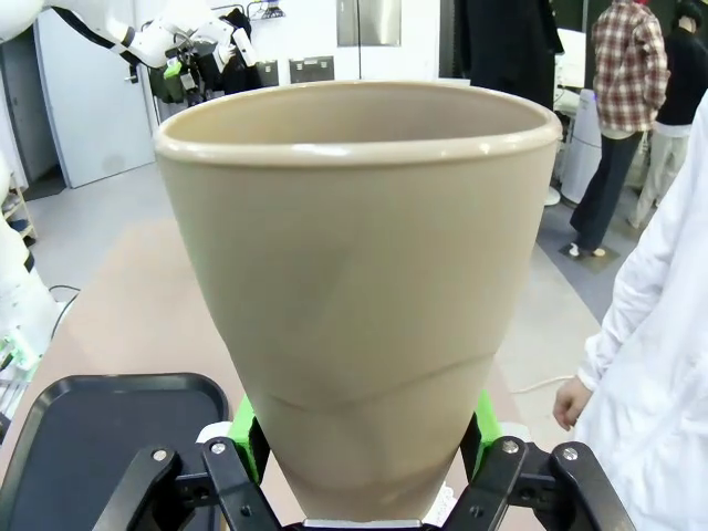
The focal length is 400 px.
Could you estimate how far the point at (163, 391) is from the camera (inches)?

16 in.

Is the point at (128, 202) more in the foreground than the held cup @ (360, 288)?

No.

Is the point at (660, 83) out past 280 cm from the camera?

No.

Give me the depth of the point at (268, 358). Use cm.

7 cm.

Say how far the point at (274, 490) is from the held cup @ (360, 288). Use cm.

32 cm.

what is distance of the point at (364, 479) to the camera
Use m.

0.10 m.

